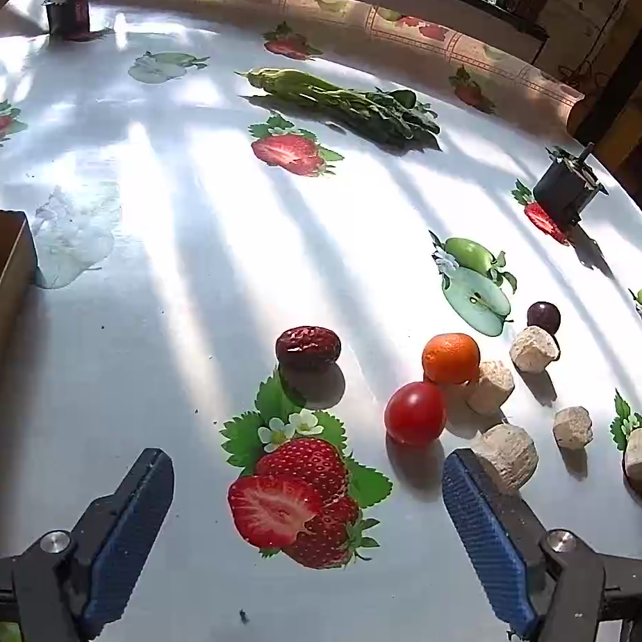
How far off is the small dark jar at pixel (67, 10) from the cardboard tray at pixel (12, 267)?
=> roughly 44.0 cm
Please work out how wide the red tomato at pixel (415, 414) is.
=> roughly 3.0 cm
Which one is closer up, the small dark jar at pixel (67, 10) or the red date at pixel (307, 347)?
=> the red date
